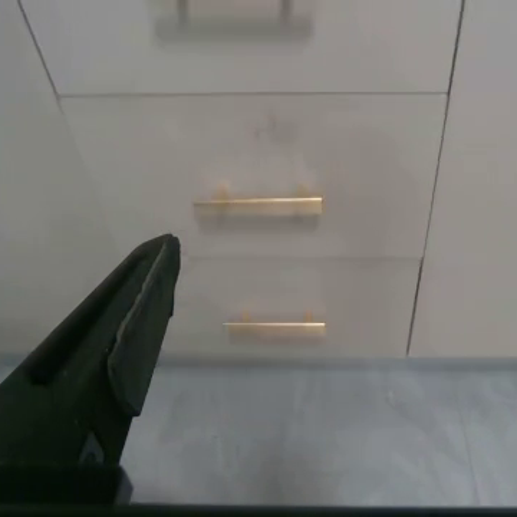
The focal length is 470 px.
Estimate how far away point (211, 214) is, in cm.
57.6
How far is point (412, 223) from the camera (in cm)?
57.9
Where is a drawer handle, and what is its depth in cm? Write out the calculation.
Location: (250, 329)
Endpoints: (226, 327), (325, 325)
Apparent size = sqrt((325 - 226)^2 + (327 - 325)^2) = 99 px
Actual size ≈ 15.1 cm
Distance = focal length * actual size / apparent size = 470 * 15.1 / 99 = 71.7 cm
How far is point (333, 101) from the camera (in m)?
0.475
